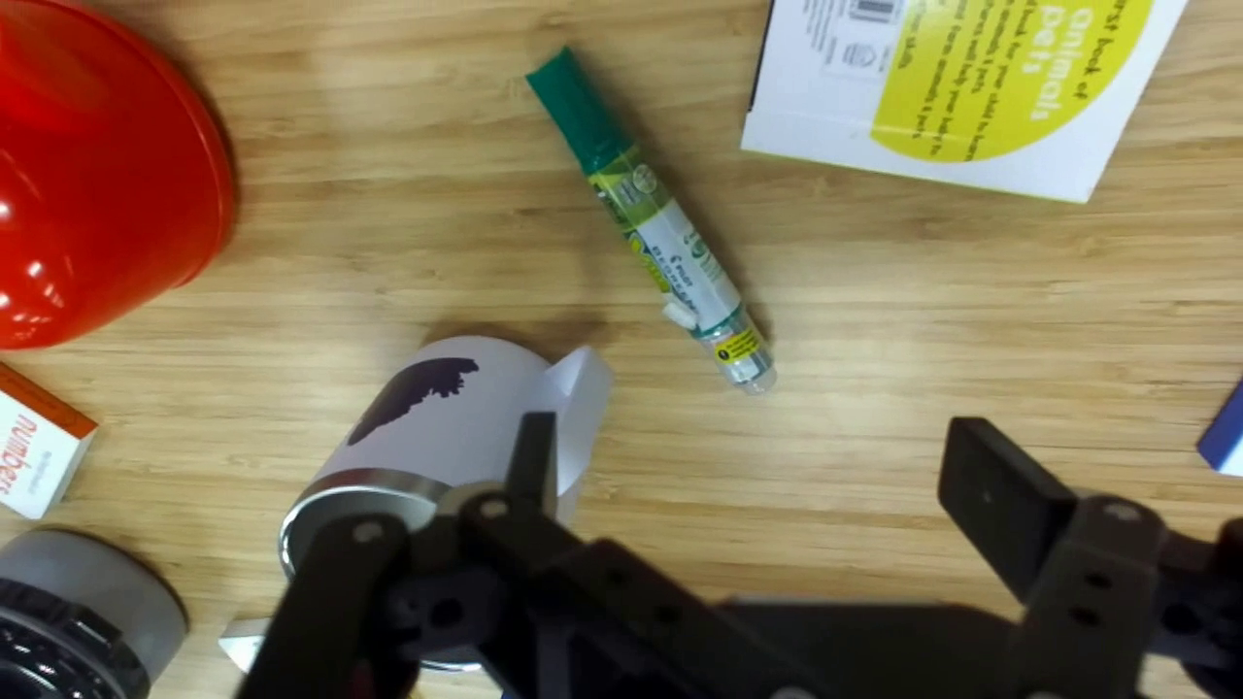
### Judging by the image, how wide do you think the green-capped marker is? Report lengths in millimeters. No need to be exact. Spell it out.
Twenty-one millimetres

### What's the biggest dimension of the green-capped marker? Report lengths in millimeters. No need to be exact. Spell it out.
One hundred thirty-six millimetres

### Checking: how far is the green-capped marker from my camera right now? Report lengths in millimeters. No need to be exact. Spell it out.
Two hundred thirty-four millimetres

